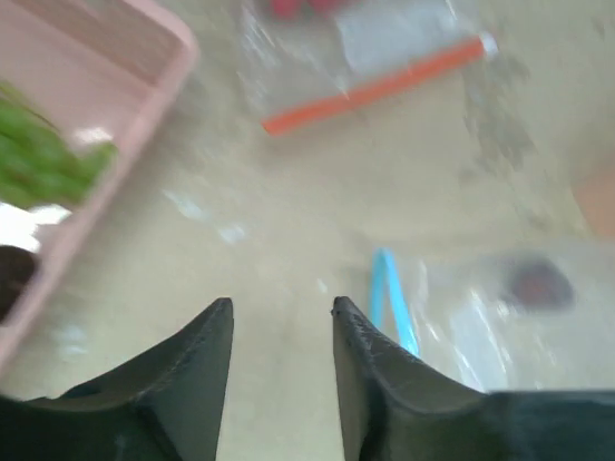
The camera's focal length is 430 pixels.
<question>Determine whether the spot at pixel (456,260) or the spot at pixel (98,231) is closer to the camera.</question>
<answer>spot at pixel (98,231)</answer>
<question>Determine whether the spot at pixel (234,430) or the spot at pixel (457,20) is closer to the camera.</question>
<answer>spot at pixel (234,430)</answer>
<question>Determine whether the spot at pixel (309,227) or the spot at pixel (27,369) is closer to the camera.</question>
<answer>spot at pixel (27,369)</answer>
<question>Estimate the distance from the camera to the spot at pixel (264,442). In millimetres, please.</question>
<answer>334</answer>
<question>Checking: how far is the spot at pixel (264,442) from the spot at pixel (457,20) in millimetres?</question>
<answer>452</answer>
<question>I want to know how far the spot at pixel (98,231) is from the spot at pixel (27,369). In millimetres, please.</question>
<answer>102</answer>
